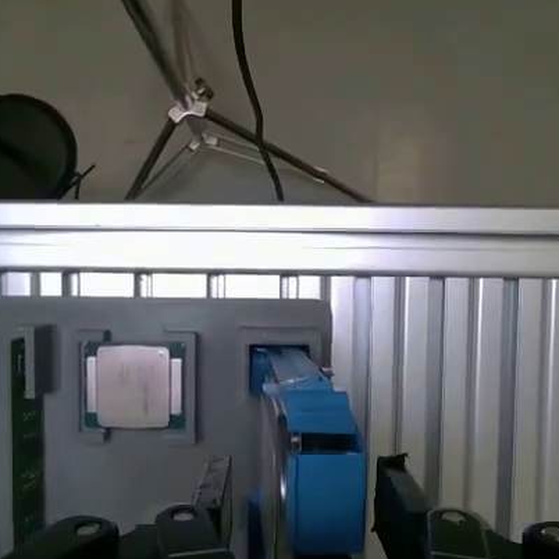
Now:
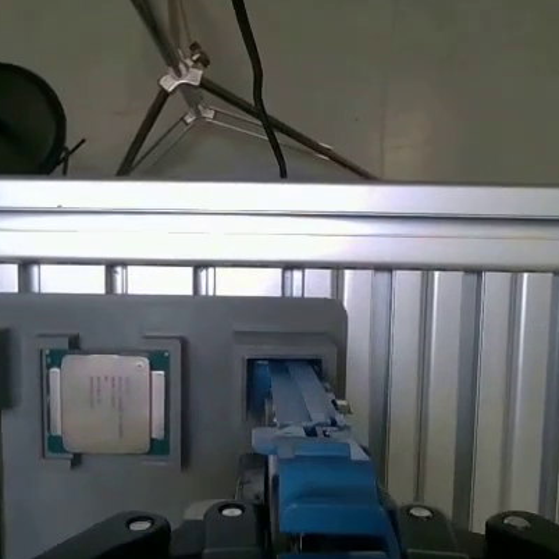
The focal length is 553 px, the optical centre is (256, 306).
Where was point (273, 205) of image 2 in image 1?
[271, 223]
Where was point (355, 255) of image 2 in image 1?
[339, 264]
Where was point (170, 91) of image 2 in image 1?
[177, 121]
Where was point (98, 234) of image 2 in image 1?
[127, 247]
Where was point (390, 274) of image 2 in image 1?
[369, 280]
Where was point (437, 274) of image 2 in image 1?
[407, 280]
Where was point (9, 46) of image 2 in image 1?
[24, 78]
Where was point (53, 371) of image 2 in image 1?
[90, 360]
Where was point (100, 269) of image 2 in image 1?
[129, 276]
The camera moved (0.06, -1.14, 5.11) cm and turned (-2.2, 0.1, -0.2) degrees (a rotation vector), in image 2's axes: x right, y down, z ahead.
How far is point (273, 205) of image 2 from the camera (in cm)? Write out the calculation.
Same point in image 1: (271, 223)
Lens distortion: small
With the camera's turn undone = (271, 223) rotated by (2.2, -0.1, 0.2) degrees = (270, 201)
Shift in y = 201 - 205 = -4 px, too small to triangulate
Depth by eye ≈ 24.5 cm
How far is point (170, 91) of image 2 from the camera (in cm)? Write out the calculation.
Same point in image 1: (177, 121)
Lens distortion: small
With the camera's turn undone = (177, 121) rotated by (2.2, -0.1, 0.2) degrees = (176, 97)
Shift in x = 176 - 170 = 6 px, too small to triangulate
Depth by eye ≈ 66.7 cm
